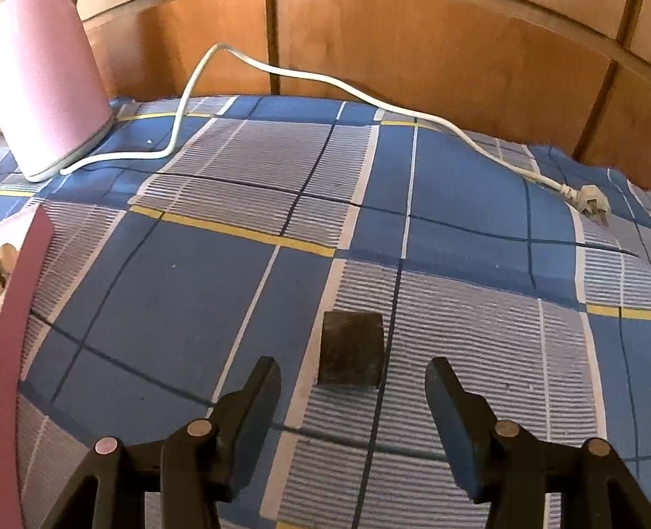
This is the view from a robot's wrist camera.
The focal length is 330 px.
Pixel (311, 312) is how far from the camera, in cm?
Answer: 17.6 centimetres
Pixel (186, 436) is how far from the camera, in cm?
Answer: 7.0 centimetres
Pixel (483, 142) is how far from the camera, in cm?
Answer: 29.8 centimetres
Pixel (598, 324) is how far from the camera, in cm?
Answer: 16.4 centimetres
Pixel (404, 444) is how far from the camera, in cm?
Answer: 13.0 centimetres
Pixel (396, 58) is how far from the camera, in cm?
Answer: 29.8 centimetres
